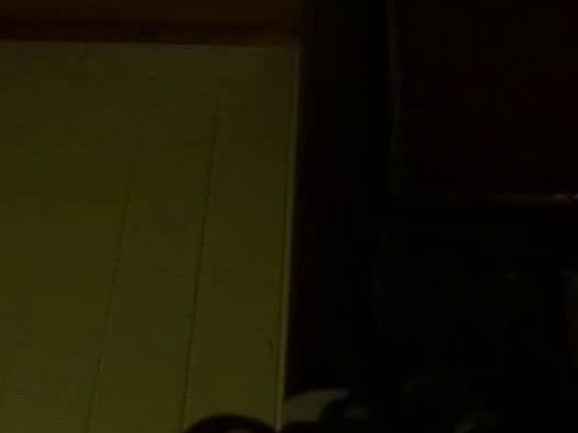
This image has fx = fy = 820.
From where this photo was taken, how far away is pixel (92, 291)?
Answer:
approximately 32.2 inches
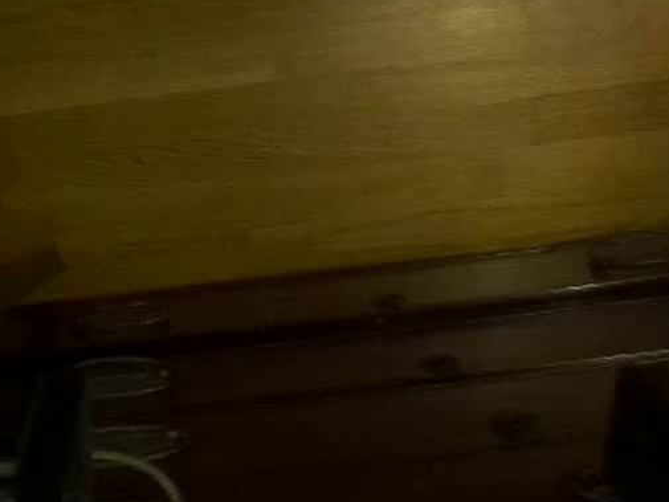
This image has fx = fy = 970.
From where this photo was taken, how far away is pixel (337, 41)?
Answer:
approximately 46.8 inches
